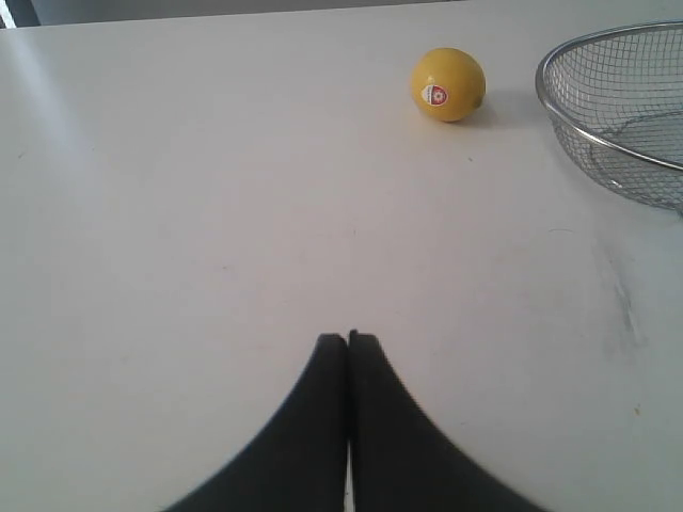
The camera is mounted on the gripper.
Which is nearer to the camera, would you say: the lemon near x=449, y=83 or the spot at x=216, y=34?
lemon near x=449, y=83
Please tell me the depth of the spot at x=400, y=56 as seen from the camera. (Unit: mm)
553
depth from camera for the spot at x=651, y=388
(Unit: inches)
9.8
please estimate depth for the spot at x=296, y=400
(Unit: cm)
8.5
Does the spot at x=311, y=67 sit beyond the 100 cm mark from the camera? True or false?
false
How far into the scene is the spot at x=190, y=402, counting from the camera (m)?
0.251
